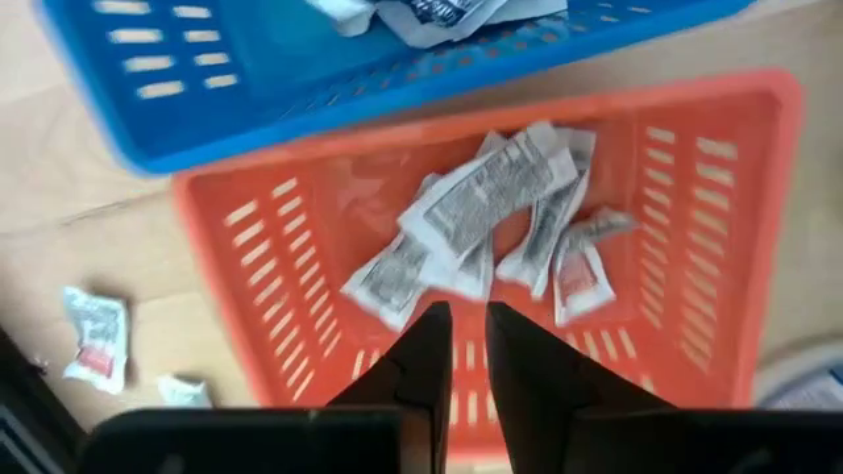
Measured horizontally, which side edge of the photo is a shorter distance from the orange bin at (738, 265): left or right?

right

To put the orange bin at (738, 265) dead centre, is aiming the camera a bit more to the left the correct fix?

no

